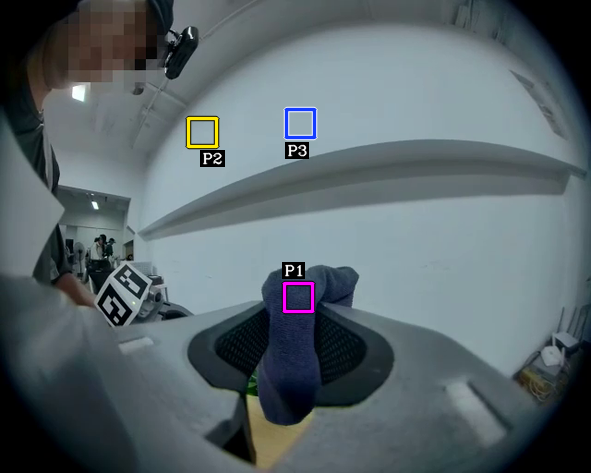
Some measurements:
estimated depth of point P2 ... 795 mm.
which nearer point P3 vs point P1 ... Point P1.
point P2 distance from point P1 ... 1272 mm.
